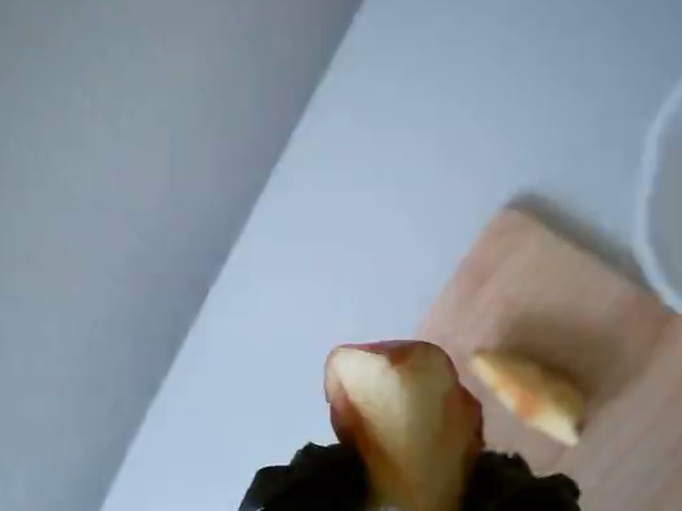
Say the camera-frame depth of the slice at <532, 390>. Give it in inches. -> 8.4
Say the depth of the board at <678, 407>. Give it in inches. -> 7.8
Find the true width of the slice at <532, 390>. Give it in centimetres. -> 2.7
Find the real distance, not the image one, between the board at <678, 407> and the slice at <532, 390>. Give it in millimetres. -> 61
